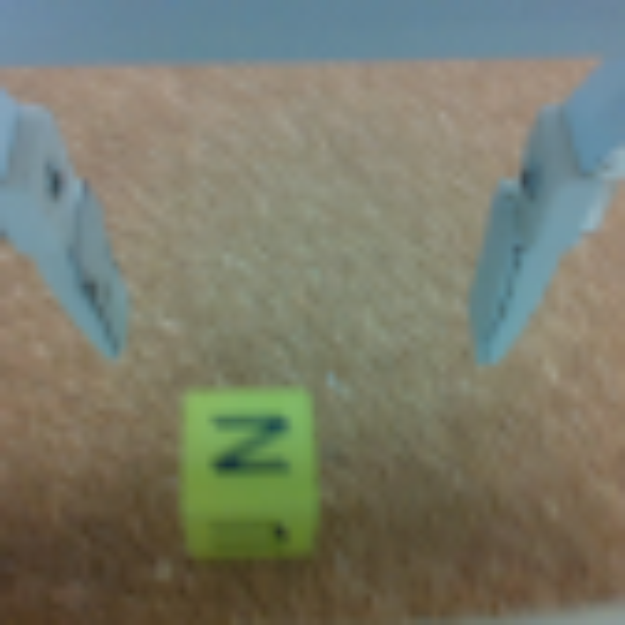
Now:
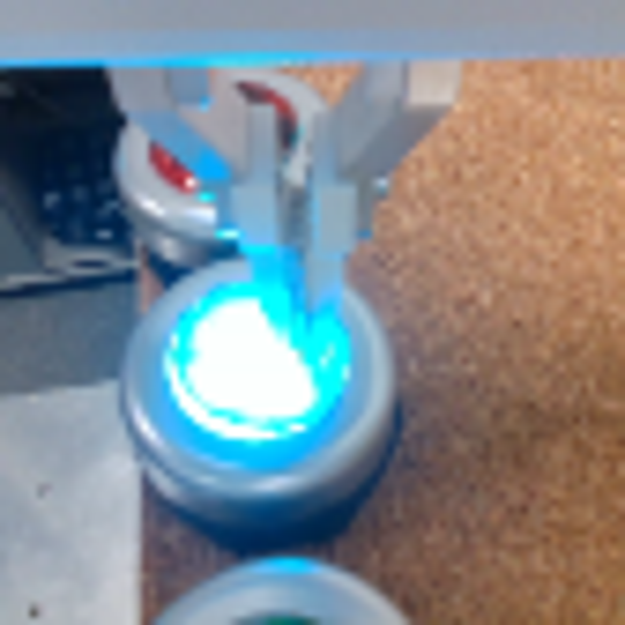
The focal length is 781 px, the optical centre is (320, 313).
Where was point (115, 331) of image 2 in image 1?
out of view
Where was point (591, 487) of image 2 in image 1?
[132, 381]
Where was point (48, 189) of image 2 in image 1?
out of view
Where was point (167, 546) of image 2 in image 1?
out of view
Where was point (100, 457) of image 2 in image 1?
out of view
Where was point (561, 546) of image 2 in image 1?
[94, 422]
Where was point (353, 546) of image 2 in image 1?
out of view
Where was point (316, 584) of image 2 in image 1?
out of view
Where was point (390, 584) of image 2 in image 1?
out of view
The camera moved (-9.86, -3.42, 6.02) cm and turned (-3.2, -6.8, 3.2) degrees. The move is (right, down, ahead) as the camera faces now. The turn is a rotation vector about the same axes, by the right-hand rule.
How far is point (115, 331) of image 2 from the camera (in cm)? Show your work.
In image 1: out of view, so can't triangulate
Depth by eye ~ 186.2 cm
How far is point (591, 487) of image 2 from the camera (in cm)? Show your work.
In image 1: (132, 381)
Lens distortion: small
Corrected for the turn = (132, 381) rotated by (3.2, 6.8, -3.2) degrees = (231, 344)
Disparity in x = 231 - 591 = -360 px
Pixels from centre = 231 - 320 = -89 px
Depth = (focal length * move right - pixels from centre * move ahead) / disparity = (781 * (-9.86) - (-89) * 6.02) / (-360) = (-7700.66 - (-535.78)) / (-360) = -7164.88 / (-360) = 19.9 cm
